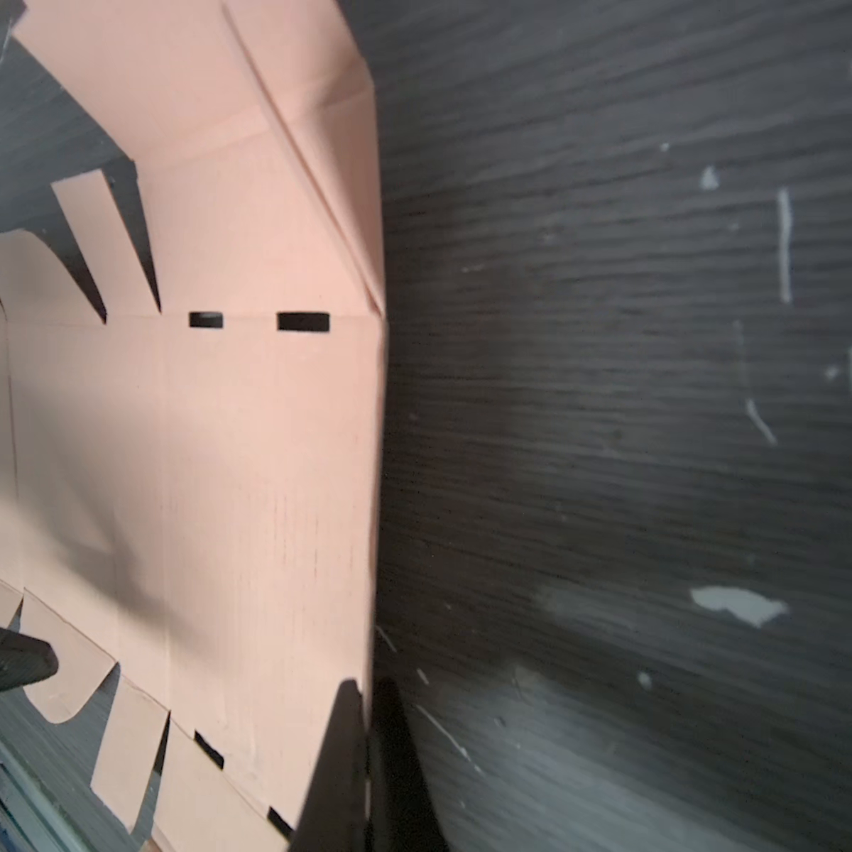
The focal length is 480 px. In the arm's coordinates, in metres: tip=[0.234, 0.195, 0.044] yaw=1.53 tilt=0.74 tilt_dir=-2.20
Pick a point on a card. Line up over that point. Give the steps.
Card: at (231, 443)
Going straight down, the gripper lands at: (438, 637)
Error right in the picture: about -0.054 m
Error up in the picture: about 0.044 m
Picture right, in the arm's axes = (cos(yaw), sin(yaw)) = (cos(1.53), sin(1.53)) = (0.041, 0.999)
Picture up, in the arm's axes = (-sin(yaw), cos(yaw)) = (-0.999, 0.041)
Move = error right * picture right + error up * picture up = -0.054 * (0.041, 0.999) + 0.044 * (-0.999, 0.041) = (-0.046, -0.052) m
Goal = tip + move = (0.234, 0.195) + (-0.046, -0.052) = (0.188, 0.143) m
Length of the move = sqrt((-0.046)^2 + (-0.052)^2) = 0.069 m
Lined up to begin with (within 0.02 m)? 0.069 >= 0.02, so no
